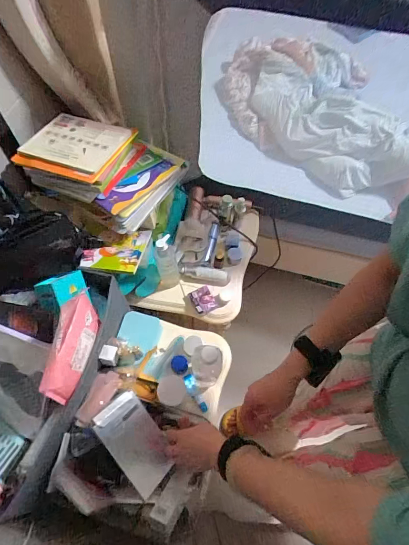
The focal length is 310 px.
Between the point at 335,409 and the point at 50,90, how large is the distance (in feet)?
3.163

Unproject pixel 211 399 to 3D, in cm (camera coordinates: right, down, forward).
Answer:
(1.7, 29.1, 72.1)

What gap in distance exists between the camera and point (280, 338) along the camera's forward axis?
133.8 centimetres

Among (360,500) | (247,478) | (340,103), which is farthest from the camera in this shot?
(340,103)

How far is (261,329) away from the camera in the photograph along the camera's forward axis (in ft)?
4.369

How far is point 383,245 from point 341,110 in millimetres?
459

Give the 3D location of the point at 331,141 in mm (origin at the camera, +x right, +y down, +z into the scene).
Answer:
(412, -428, 1023)

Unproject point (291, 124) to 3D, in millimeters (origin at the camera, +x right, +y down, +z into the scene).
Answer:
(296, -505, 1067)

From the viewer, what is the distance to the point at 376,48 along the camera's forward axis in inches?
50.62

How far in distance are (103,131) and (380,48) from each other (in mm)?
1260

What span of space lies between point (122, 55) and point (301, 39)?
881 mm

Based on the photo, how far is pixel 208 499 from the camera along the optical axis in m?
0.624

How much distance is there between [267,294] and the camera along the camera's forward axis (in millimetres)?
1302

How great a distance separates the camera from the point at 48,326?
60.8 centimetres

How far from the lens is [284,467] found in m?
0.409

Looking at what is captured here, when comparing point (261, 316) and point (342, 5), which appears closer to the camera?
point (342, 5)

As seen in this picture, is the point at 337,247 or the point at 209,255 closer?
the point at 209,255

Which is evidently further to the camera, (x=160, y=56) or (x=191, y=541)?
(x=160, y=56)

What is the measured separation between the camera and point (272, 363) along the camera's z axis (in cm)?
132.4

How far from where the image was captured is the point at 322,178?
40.31 inches

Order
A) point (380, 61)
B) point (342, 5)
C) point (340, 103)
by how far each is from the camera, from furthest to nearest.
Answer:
point (380, 61), point (340, 103), point (342, 5)

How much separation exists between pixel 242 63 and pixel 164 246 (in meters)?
0.945

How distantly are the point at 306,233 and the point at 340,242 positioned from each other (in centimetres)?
12.5
